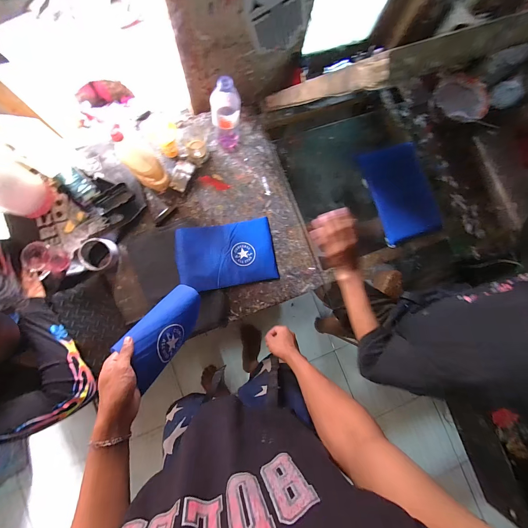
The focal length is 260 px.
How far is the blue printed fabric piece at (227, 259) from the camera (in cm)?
78.0
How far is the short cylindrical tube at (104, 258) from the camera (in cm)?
75.2
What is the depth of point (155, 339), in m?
0.49
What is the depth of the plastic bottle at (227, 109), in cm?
72.2
